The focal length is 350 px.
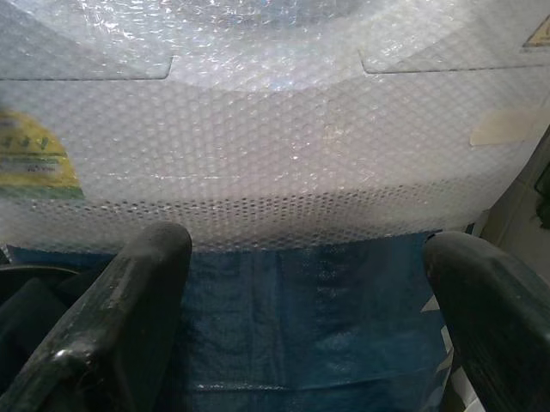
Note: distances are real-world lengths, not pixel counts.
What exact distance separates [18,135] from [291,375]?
392mm

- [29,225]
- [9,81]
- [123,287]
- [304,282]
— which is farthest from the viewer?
[304,282]

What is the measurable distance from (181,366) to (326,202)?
276 millimetres

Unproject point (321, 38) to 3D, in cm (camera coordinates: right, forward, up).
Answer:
(3.2, 24.8, 12.2)

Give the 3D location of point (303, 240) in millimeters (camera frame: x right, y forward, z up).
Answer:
(27, 365, -35)

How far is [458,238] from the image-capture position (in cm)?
8.9

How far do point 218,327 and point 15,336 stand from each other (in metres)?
0.207

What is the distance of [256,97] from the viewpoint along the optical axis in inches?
10.19

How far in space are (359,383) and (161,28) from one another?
46.9cm

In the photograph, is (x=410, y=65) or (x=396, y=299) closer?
(x=410, y=65)

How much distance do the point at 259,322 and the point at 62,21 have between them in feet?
1.108

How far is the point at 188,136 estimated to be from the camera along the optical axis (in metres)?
0.270

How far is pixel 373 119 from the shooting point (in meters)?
0.287

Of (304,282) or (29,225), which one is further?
(304,282)

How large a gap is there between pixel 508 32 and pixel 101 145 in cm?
32.3

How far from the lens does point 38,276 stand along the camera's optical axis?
0.341 meters

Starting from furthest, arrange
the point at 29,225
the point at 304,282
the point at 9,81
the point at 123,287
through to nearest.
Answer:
1. the point at 304,282
2. the point at 29,225
3. the point at 9,81
4. the point at 123,287

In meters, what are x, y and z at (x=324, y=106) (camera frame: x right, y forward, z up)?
(0.037, 0.274, 0.079)

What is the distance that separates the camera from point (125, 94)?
24.8 centimetres

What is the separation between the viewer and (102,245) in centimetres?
33.4

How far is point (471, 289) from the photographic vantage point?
0.078 meters

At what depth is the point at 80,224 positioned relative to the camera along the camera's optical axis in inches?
12.47

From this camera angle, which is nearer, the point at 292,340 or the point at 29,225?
the point at 29,225
